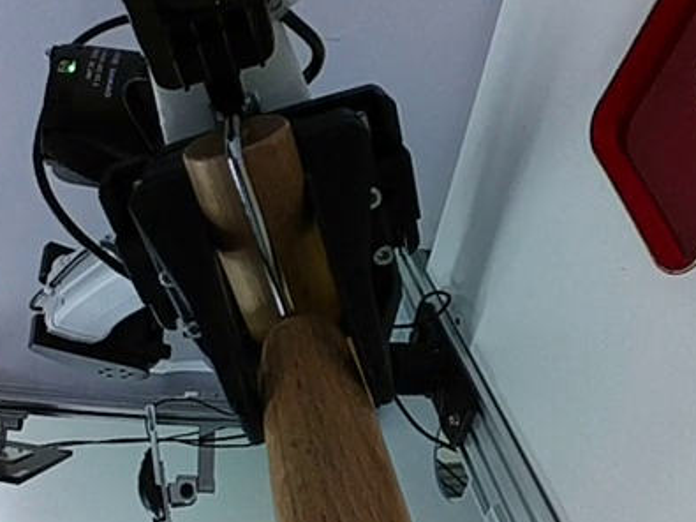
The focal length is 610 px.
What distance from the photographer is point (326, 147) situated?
6.50 inches

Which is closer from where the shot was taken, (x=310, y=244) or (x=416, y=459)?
(x=310, y=244)

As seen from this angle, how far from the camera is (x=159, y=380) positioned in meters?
0.883

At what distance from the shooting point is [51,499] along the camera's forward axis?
1.321 m

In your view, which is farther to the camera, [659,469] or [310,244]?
[659,469]

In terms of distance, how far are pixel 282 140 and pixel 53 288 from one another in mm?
357

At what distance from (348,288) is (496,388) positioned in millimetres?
498

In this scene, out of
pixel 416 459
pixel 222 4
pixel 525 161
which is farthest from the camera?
pixel 416 459

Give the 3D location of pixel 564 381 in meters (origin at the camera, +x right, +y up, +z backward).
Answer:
(0.186, -0.105, -0.495)

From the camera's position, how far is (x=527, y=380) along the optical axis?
0.554 m

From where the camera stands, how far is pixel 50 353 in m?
0.450

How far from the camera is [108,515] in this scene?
4.521 feet

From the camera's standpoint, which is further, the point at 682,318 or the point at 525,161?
the point at 525,161

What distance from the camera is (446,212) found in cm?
78.8

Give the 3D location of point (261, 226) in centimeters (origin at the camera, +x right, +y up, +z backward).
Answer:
(-2.2, 0.9, -15.1)

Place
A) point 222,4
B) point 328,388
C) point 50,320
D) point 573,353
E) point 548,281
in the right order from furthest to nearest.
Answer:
point 548,281 → point 573,353 → point 50,320 → point 222,4 → point 328,388

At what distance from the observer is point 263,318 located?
154mm

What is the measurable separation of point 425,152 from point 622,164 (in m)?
0.367

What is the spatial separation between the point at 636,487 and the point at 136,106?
0.401 m

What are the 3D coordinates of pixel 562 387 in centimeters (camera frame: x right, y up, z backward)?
(18.5, -10.9, -49.5)

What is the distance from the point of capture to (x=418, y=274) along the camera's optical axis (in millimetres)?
836

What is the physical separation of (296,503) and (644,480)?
373mm

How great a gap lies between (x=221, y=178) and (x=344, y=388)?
61 mm
